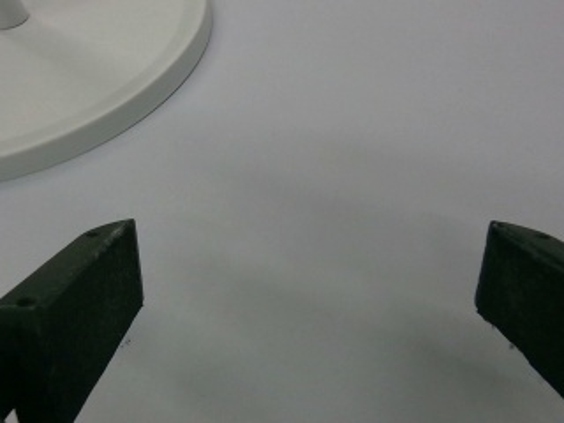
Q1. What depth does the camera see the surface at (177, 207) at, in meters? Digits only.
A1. 0.133

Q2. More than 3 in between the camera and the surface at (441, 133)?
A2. Yep

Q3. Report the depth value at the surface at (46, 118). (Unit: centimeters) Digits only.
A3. 14.7

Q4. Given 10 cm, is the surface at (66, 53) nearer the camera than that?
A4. Nope

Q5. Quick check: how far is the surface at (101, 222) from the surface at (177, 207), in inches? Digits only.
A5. 1.0

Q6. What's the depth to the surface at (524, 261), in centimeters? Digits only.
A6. 7.6

